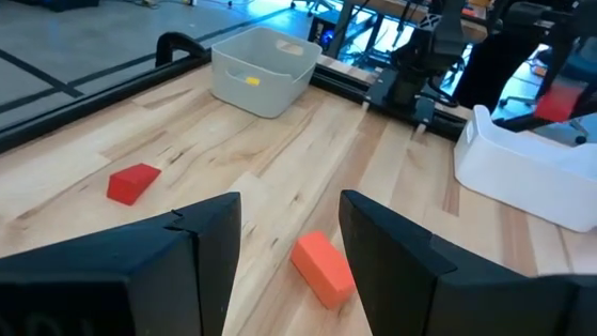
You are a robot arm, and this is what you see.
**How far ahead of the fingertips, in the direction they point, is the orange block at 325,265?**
160mm

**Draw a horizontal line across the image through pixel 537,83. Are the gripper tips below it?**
yes

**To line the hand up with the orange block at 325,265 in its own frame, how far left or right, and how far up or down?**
49mm right, 152mm down

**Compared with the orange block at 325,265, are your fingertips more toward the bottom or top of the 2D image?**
top

